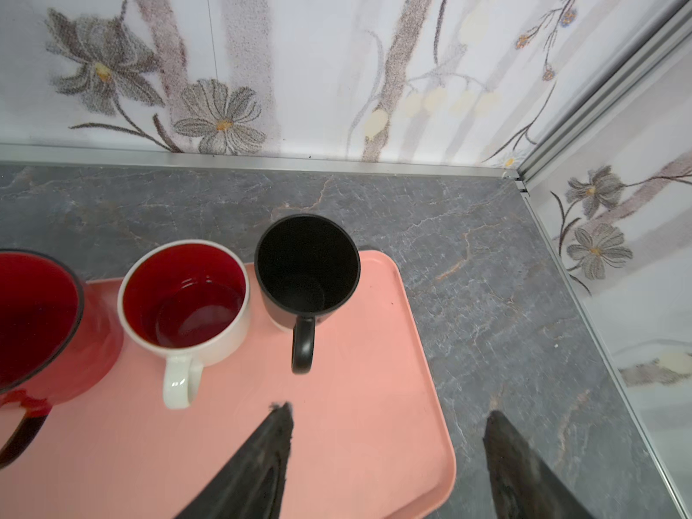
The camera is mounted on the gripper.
Is the fingertip distance to the pink tray at (120, 456) shorter than 42 cm?
=> Yes.
how far left-right is the red mug at (59, 363) relative to the hand
Use cm.
=> Left by 20.2 cm.
The gripper tips — how far from the white handle at (184, 368), in cm?
=> Around 18.9 cm.
How much more forward travel do the fingers need to be level with the red mug at (59, 363), in cm?
=> Around 7.4 cm.
